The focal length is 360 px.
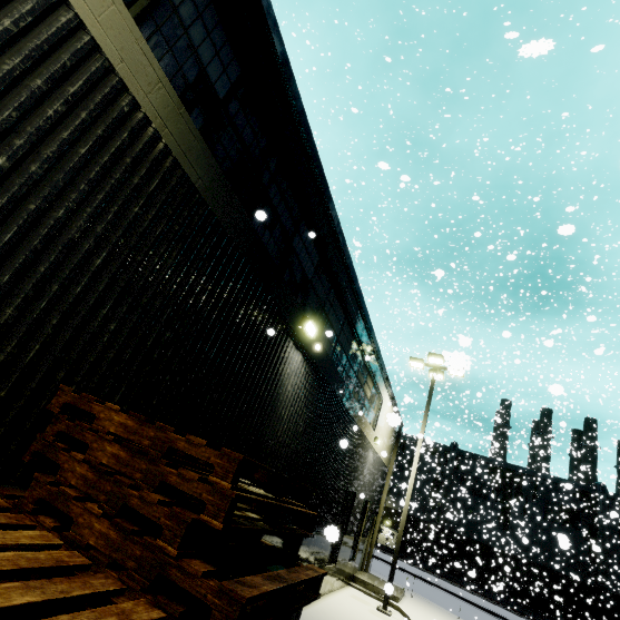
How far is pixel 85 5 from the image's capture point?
9.66ft

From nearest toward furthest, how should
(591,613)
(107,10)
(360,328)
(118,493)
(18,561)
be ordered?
(18,561)
(118,493)
(107,10)
(360,328)
(591,613)

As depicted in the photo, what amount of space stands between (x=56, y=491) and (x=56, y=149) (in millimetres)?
2658

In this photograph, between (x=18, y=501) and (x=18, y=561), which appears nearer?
(x=18, y=561)

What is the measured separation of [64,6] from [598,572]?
60.3 m

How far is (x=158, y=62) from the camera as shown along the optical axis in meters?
3.79

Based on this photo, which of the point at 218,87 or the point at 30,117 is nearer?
the point at 30,117

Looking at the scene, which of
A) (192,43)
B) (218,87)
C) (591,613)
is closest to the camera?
(192,43)

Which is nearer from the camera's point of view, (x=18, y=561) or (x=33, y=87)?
(x=18, y=561)

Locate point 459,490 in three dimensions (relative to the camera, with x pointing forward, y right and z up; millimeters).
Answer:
(49991, 20929, -25506)

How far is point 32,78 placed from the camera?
8.76ft

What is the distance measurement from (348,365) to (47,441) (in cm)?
882

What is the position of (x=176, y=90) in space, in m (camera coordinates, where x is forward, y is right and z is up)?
(4.03, -1.50, 2.44)

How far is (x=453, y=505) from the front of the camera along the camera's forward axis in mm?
49100

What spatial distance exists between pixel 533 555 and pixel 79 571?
193ft

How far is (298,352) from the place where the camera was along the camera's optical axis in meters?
7.39

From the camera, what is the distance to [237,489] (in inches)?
89.6

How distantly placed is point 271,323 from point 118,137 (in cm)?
362

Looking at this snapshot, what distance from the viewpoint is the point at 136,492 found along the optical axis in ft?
7.65

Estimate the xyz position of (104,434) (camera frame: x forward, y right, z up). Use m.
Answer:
(2.70, -1.62, -0.98)

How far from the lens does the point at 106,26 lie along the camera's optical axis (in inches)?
123

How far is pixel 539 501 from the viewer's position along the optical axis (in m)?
46.8

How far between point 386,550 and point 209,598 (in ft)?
148
